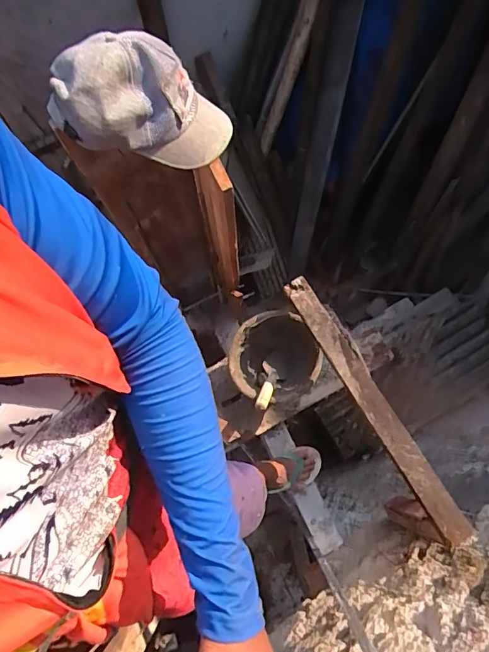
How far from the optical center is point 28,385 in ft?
0.774

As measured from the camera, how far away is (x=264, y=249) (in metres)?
2.829

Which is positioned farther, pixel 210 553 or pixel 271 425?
pixel 271 425

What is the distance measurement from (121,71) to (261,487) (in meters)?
0.780

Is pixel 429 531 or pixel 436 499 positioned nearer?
pixel 436 499

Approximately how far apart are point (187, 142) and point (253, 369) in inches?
30.65

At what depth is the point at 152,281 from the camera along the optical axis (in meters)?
0.371

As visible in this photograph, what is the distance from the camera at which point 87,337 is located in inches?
11.14

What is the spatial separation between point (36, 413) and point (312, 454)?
3.918ft

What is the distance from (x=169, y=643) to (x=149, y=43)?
195.6 cm

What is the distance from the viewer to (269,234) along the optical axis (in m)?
2.887

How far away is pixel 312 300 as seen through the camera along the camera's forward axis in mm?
1116

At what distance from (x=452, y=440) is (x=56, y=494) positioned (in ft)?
6.585

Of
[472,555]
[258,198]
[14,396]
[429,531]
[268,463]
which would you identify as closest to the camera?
[14,396]

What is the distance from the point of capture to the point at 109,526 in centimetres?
36.5

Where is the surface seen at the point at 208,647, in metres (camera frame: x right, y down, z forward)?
(-0.027, 0.243, 0.342)

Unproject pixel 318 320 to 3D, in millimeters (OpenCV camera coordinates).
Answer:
(180, -15, 1100)

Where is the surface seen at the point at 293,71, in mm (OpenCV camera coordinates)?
(238, -1221, 2176)

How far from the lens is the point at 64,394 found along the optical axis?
265 mm

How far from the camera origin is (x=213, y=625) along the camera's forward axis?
1.136 feet

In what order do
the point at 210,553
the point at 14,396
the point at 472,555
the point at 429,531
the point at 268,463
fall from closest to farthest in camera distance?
the point at 14,396 → the point at 210,553 → the point at 472,555 → the point at 429,531 → the point at 268,463

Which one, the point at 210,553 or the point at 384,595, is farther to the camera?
the point at 384,595

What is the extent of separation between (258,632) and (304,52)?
7.447 feet
